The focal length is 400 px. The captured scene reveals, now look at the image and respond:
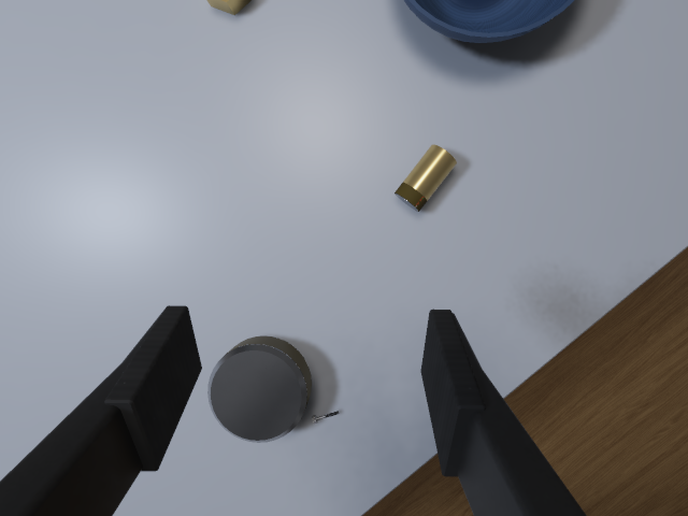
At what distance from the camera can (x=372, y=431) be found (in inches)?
14.33

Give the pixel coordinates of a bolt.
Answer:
[324,416]

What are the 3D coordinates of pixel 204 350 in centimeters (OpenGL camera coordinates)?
(-12.8, -8.6, -36.9)

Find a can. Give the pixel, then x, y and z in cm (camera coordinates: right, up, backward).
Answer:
(260, 389), at (-6.9, -10.9, -33.1)

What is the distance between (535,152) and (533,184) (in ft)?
0.089

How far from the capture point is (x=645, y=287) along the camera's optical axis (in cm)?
122.5

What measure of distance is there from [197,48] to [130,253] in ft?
0.630

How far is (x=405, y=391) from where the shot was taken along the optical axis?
36.0cm

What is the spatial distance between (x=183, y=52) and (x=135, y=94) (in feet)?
0.186

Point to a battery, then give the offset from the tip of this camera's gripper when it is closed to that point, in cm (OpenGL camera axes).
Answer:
(426, 177), offset (7.6, 8.9, -19.8)

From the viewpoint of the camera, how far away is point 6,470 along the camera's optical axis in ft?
1.278

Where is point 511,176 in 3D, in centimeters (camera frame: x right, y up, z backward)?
(14.3, 6.9, -34.1)

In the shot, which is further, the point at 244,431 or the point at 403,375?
the point at 403,375

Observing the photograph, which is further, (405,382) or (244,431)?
(405,382)

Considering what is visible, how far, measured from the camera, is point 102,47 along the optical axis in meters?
0.356

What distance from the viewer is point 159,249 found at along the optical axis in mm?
365

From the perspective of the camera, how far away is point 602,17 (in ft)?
1.077

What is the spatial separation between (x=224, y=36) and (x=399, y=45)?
15.2 centimetres

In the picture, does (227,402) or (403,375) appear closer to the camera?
(227,402)

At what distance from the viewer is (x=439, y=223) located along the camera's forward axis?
0.348 meters
